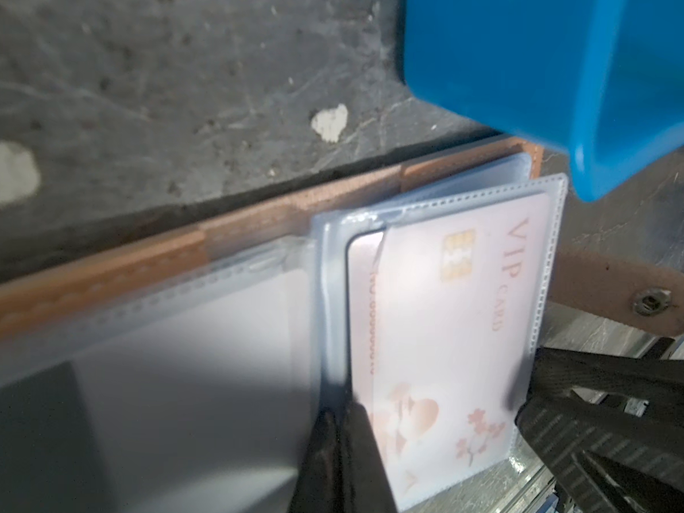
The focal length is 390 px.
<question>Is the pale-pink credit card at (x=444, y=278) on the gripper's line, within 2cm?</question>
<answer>No.</answer>
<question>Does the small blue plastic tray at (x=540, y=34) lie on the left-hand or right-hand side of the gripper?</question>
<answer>Right.</answer>
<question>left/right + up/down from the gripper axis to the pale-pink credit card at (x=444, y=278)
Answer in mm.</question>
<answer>Right: 24mm / up: 35mm.</answer>
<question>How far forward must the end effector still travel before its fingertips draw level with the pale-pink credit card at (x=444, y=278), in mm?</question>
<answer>13mm.</answer>
